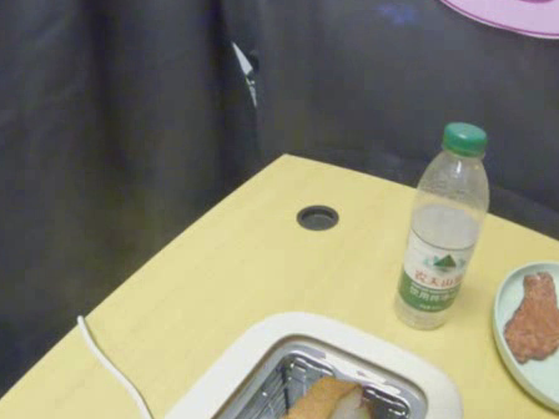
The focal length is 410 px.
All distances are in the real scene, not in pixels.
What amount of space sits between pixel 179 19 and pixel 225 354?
0.632m

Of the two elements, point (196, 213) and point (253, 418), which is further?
point (196, 213)

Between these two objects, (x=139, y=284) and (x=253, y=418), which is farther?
(x=139, y=284)

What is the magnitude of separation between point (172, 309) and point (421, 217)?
292mm

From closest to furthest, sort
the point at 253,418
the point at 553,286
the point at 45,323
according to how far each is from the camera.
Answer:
1. the point at 253,418
2. the point at 553,286
3. the point at 45,323

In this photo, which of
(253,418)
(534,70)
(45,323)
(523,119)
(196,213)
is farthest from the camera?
(196,213)

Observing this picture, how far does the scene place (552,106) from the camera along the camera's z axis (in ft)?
1.607

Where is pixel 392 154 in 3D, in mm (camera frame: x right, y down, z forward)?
(196, -121, 707)

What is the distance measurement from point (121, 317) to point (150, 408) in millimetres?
145

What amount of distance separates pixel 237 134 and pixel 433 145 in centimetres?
36.3

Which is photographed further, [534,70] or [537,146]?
[537,146]

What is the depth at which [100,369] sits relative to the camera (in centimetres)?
36.4

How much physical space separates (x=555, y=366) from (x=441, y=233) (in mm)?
219

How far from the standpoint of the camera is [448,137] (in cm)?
29.0

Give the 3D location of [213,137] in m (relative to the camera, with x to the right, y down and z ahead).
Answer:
(-0.119, -0.158, 0.752)

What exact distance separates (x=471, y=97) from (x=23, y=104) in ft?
2.111

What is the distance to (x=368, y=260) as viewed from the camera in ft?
1.639

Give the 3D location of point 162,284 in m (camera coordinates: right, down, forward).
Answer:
(-0.144, 0.102, 0.480)

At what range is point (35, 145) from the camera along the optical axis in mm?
521

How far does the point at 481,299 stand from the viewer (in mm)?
426

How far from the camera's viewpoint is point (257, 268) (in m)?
0.499

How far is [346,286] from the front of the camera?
0.463m

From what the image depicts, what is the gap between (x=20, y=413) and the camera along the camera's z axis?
1.024 ft
